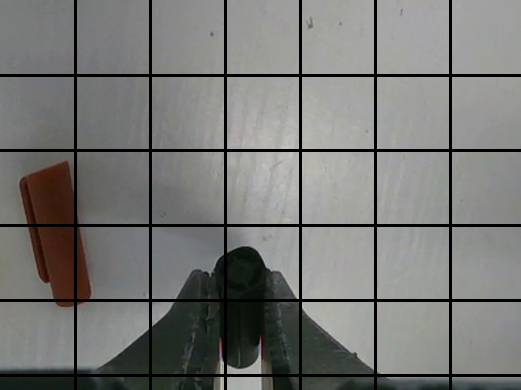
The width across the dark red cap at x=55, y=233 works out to 0.015 m.
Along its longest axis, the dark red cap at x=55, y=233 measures 0.041 m.
